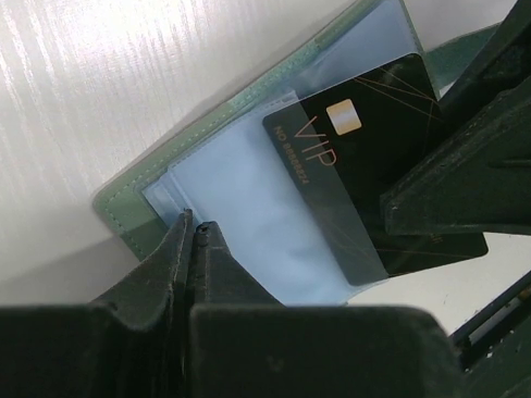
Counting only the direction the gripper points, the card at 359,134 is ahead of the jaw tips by 2.3 centimetres.
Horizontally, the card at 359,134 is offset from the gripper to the right.
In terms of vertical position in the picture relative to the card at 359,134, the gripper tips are further down.
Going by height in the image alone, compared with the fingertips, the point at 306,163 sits higher.
